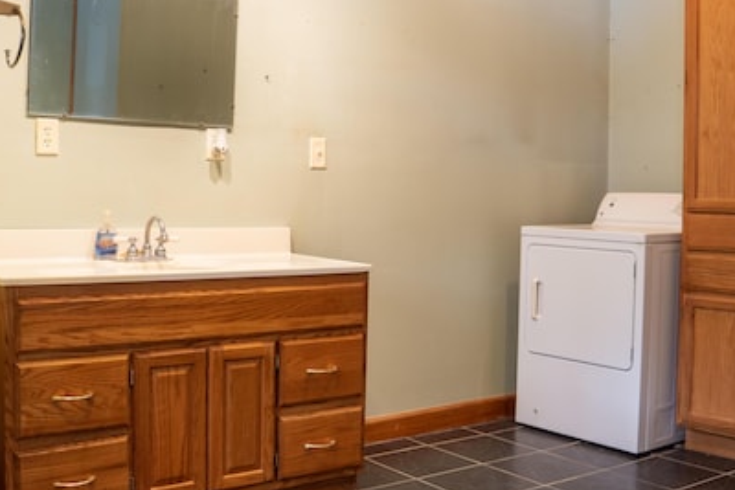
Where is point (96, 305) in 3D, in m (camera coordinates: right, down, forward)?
(-0.75, 0.17, 2.58)

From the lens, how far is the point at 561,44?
4370 mm

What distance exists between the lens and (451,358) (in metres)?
4.03

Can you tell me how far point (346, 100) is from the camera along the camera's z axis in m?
3.66

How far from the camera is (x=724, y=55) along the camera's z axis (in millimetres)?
3561

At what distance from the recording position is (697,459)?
361cm

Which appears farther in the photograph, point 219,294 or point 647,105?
point 647,105

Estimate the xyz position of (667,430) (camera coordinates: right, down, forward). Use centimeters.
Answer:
(123, 76, 375)

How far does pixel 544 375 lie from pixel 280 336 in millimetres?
1486

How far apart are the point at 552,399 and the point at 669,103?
1.53 metres

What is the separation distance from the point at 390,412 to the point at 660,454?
1.10 m

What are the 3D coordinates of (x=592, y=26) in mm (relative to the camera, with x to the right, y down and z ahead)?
(1123, -1091, 4496)

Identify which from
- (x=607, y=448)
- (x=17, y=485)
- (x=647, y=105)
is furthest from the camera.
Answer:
(x=647, y=105)

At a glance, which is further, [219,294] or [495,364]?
[495,364]

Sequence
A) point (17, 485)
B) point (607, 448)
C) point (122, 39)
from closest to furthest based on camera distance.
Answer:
1. point (17, 485)
2. point (122, 39)
3. point (607, 448)

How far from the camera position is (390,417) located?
381cm

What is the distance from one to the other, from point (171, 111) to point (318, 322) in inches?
35.5

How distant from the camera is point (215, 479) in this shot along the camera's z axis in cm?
281

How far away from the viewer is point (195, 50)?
3228 mm

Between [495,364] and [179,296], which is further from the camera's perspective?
[495,364]

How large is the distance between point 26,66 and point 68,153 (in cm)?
30

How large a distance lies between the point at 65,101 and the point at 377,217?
134 cm

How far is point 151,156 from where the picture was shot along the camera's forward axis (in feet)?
10.4
